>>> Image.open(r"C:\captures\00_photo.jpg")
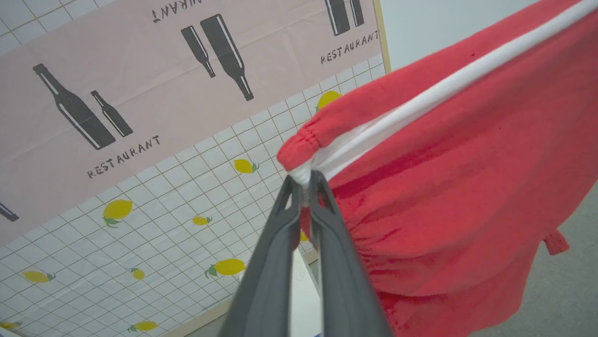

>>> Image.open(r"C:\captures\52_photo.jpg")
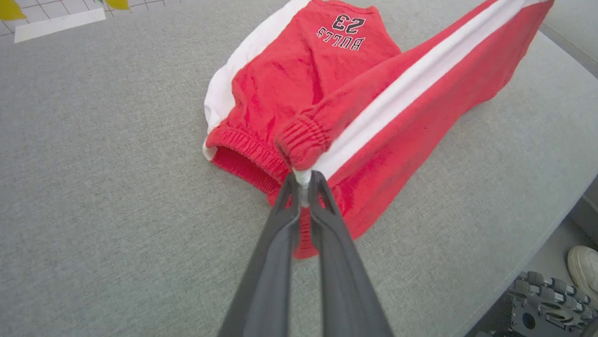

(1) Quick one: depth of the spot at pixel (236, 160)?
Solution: Depth: 19.8cm.
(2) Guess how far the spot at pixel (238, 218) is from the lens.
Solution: Depth: 18.4cm.
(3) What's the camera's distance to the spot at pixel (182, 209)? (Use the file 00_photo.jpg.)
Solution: 61.5cm or so.
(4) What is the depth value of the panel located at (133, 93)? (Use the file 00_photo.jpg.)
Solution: Approximately 46.6cm.
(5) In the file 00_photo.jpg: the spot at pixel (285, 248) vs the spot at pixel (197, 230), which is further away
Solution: That would be the spot at pixel (197, 230).
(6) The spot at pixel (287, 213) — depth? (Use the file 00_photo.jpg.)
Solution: The spot at pixel (287, 213) sits about 8.2cm away.
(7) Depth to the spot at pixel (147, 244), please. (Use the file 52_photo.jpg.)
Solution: Roughly 16.7cm from the viewpoint.
